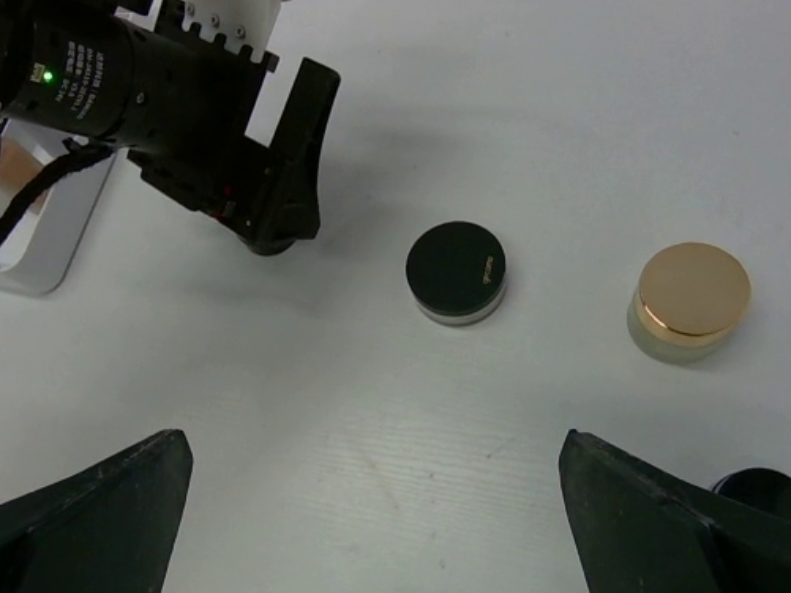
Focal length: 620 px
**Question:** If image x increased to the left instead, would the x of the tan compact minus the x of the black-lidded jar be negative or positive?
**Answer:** negative

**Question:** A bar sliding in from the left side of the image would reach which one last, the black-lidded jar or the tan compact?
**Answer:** the tan compact

